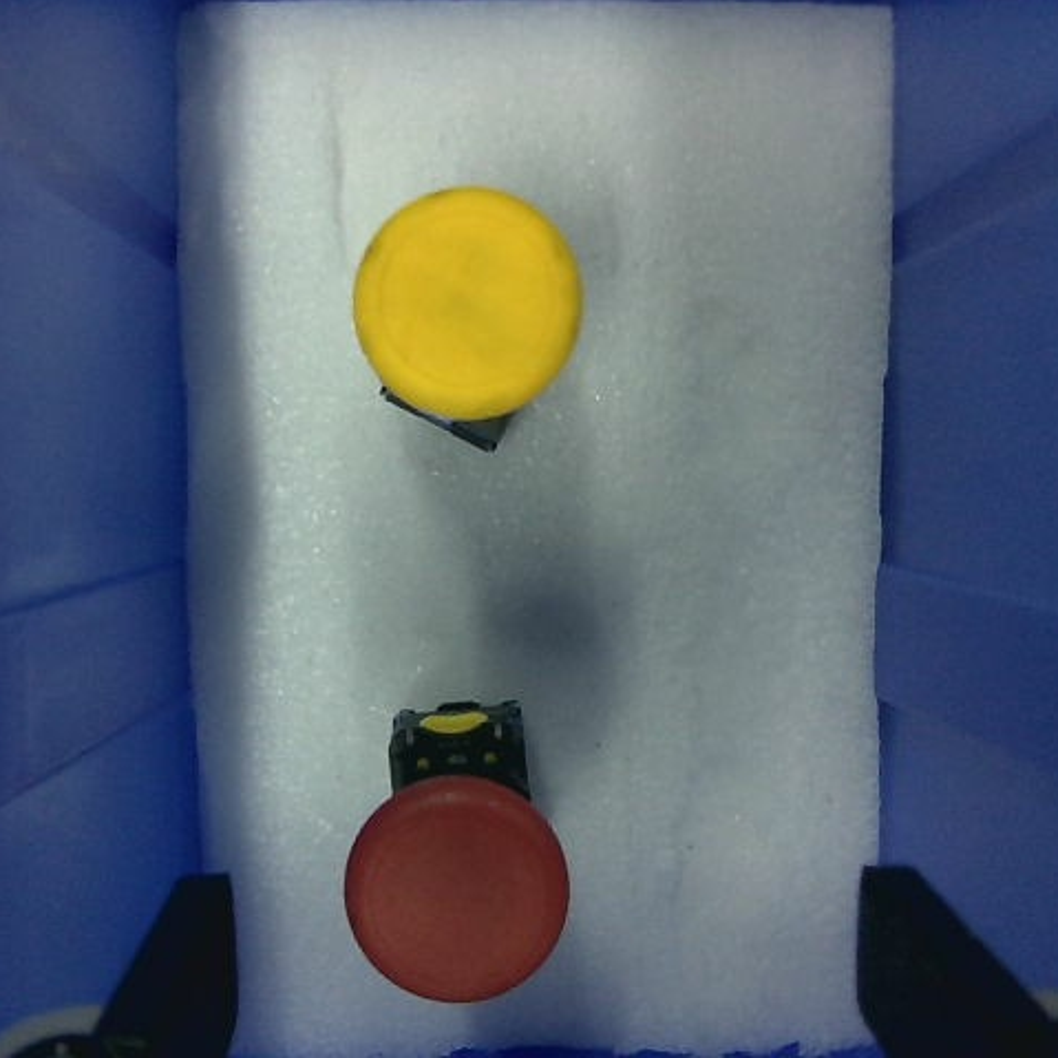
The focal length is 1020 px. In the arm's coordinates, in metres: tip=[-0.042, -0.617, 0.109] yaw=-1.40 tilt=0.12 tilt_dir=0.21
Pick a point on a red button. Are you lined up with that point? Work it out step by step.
Red button: pixel (458, 889)
Spot straight below the gripper: (533, 871)
Gap right in the image ≈ -0.013 m
Gap up in the image ≈ -0.003 m
Image right, in the arm's axes = (cos(yaw), sin(yaw)) = (cos(-1.40), sin(-1.40)) = (0.170, -0.985)
Image up, in the arm's axes = (-sin(yaw), cos(yaw)) = (0.985, 0.170)
Move = gap right * image right + gap up * image up = -0.013 * (0.170, -0.985) + (-0.003) * (0.985, 0.170) = (-0.005, 0.012) m
New position = tip + move = (-0.042, -0.617) + (-0.005, 0.012) = (-0.047, -0.605) m
Distance to move = sqrt((-0.005)^2 + 0.012^2) = 0.013 m
Lined up (within 0.02 m)? 0.013 < 0.02, so yes
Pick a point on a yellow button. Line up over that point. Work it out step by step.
Yellow button: pixel (469, 297)
Spot straight below the gripper: (533, 871)
Gap right in the image ≈ -0.009 m
Gap up in the image ≈ 0.097 m
Image right, in the arm's axes = (cos(yaw), sin(yaw)) = (cos(-1.40), sin(-1.40)) = (0.170, -0.985)
Image up, in the arm's axes = (-sin(yaw), cos(yaw)) = (0.985, 0.170)
Move = gap right * image right + gap up * image up = -0.009 * (0.170, -0.985) + 0.097 * (0.985, 0.170) = (0.094, 0.025) m
New position = tip + move = (-0.042, -0.617) + (0.094, 0.025) = (0.052, -0.592) m
Distance to move = sqrt(0.094^2 + 0.025^2) = 0.097 m
Lined up already (within 0.02 m)? 0.097 >= 0.02, so no
